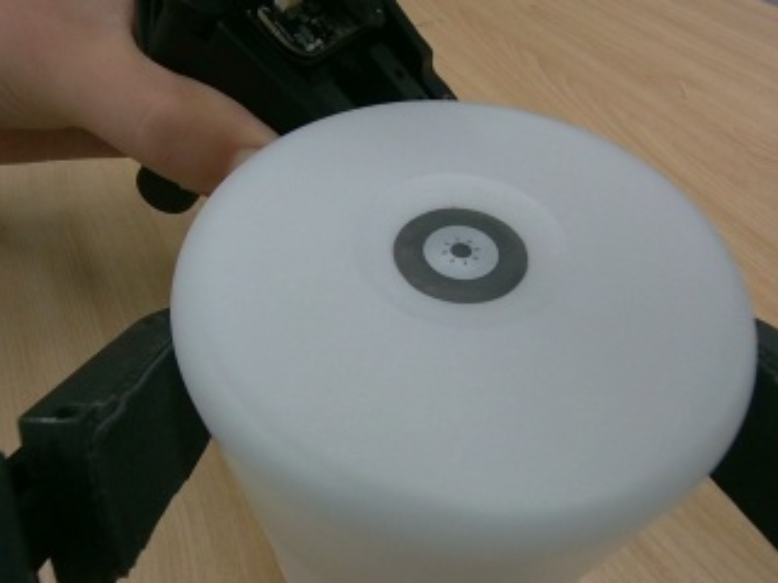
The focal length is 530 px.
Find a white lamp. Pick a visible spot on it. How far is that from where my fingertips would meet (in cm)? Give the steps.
Where the fingertips would meet: at (437, 321), depth ≈ 11.2 cm
White lamp: at (465, 353), depth ≈ 6.2 cm
Forward = object depth − fingertip depth = 6.2 − 11.2 = -5.0 cm
Right of the fingertips ≈ -0.1 cm
Down from the fingertips ≈ 0.1 cm
Straight-line distance = √(forward² + right² + down²) = √((-5.0)² + (-0.1)² + 0.1²) = 5.0 cm
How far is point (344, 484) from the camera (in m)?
0.053
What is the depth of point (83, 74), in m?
0.121
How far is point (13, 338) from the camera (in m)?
0.208
